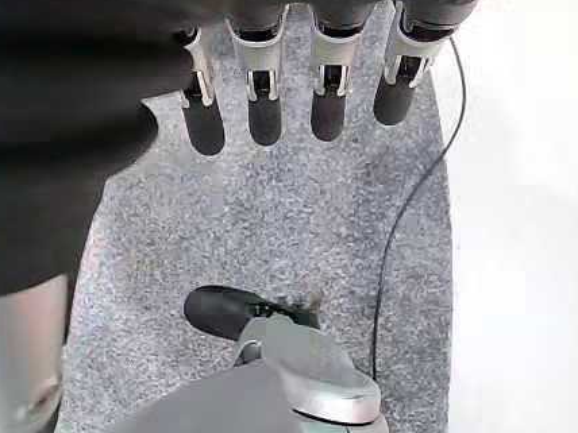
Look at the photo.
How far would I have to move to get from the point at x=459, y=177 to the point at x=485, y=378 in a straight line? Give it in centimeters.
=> 28.4 cm
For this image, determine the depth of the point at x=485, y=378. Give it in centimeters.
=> 58.0 cm
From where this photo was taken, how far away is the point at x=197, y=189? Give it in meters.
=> 0.688 m
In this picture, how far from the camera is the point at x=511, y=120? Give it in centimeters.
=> 63.5 cm
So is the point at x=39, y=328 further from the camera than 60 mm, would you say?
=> yes
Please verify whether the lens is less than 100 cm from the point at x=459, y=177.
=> yes
